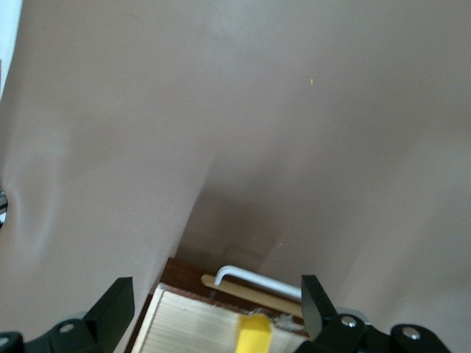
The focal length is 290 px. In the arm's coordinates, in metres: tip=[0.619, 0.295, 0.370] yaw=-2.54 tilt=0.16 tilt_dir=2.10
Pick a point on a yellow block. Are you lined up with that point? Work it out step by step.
Yellow block: at (254, 329)
Where the gripper would land: (231, 155)
Gap right in the image ≈ 0.033 m
Gap up in the image ≈ -0.238 m
Image right, in the arm's axes = (cos(yaw), sin(yaw)) = (cos(-2.54), sin(-2.54)) = (-0.824, -0.566)
Image up, in the arm's axes = (-sin(yaw), cos(yaw)) = (0.566, -0.824)
Move = gap right · image right + gap up · image up = 0.033 · (-0.824, -0.566) + (-0.238) · (0.566, -0.824) = (-0.162, 0.177) m
Target = tip + move = (0.619, 0.295) + (-0.162, 0.177) = (0.457, 0.472) m
Distance to move = √((-0.162)² + 0.177²) = 0.240 m
Lined up (within 0.02 m)? 0.240 ≥ 0.02, so no
